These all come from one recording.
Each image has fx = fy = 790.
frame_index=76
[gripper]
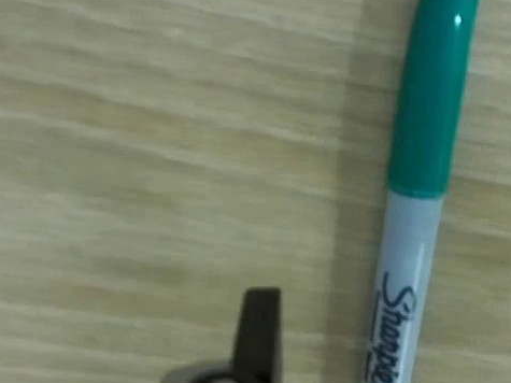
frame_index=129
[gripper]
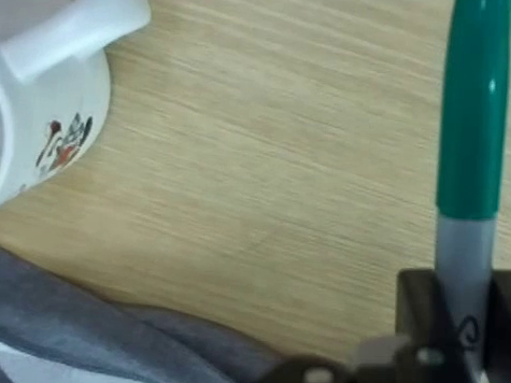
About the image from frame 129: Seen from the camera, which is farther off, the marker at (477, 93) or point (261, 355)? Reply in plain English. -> From the camera's viewpoint, the farther of the marker at (477, 93) and point (261, 355) is point (261, 355).
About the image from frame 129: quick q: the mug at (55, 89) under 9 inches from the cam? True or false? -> false
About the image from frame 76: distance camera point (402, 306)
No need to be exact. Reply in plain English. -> Seen from the camera, point (402, 306) lies at a depth of 7 inches.
